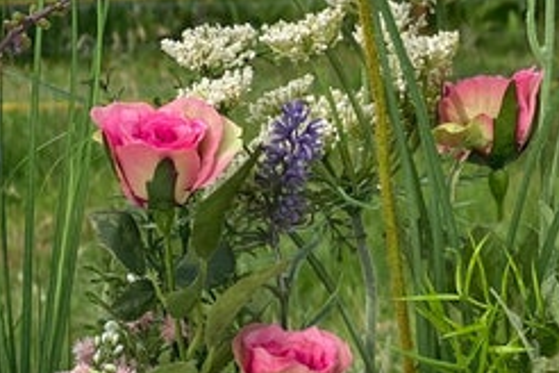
[INFO] the green stem @ (385,185) camera distance: 3.9ft
[INFO] depth of the purple lavender sprig @ (287,167): 4.0ft
[INFO] measured depth of point (139,267): 4.1ft
[INFO] camera-to-point (142,305) distance: 4.1ft
[INFO] measured distance point (142,305) to the green stem @ (385,185): 0.4ft
[INFO] d(point (539,262), the purple lavender sprig @ (287,167)): 0.4ft
[INFO] camera depth of point (539,262): 4.1ft
